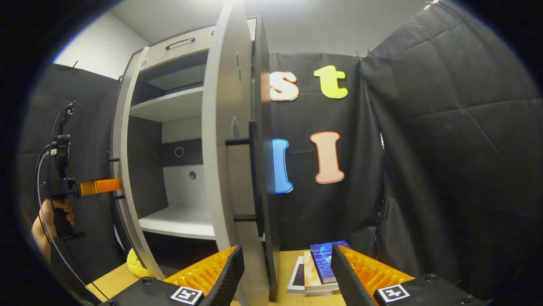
the spot at pixel <376, 139> z-depth ... 87.2 centimeters
the spot at pixel <373, 140> z-depth ... 87.7 centimeters
the spot at pixel <232, 291> z-depth ... 8.8 centimeters
the spot at pixel <164, 206> z-depth ... 65.0 centimeters
